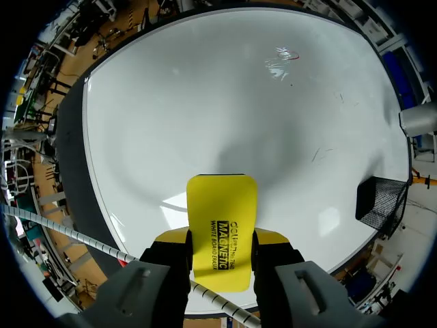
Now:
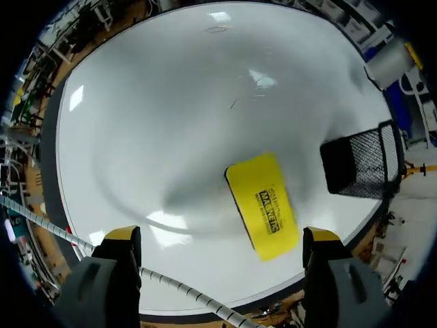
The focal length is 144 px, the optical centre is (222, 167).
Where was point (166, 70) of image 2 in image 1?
[253, 105]
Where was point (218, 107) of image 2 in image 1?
[305, 160]
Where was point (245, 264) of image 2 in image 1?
hidden
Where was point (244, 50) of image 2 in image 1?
[320, 92]
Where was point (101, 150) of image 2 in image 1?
[178, 192]
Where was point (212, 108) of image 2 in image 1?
[300, 160]
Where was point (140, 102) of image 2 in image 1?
[228, 142]
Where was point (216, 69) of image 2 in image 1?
[302, 115]
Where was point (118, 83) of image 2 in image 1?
[185, 107]
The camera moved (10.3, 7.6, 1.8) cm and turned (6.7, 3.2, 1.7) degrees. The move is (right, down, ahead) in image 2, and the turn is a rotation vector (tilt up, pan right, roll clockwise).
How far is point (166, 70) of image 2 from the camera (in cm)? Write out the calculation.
Match in image 1: (253, 105)
Lens distortion: too large to triangulate
Estimated depth ≈ 15.5 cm
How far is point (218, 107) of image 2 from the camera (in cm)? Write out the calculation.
Match in image 1: (305, 160)
Lens distortion: too large to triangulate
Estimated depth ≈ 15.5 cm
